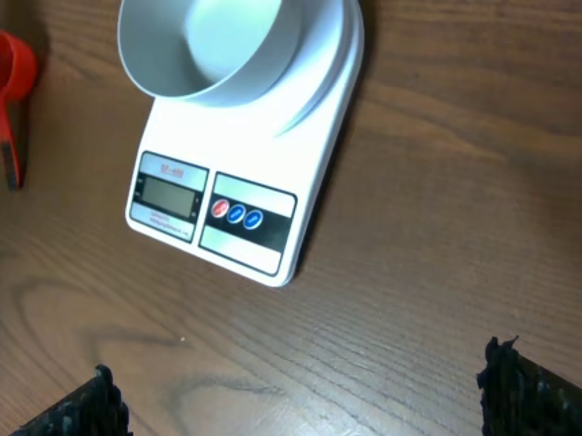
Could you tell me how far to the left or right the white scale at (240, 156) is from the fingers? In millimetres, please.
left by 34
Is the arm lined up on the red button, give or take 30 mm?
Nope.
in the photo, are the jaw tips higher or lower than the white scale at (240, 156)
Lower.
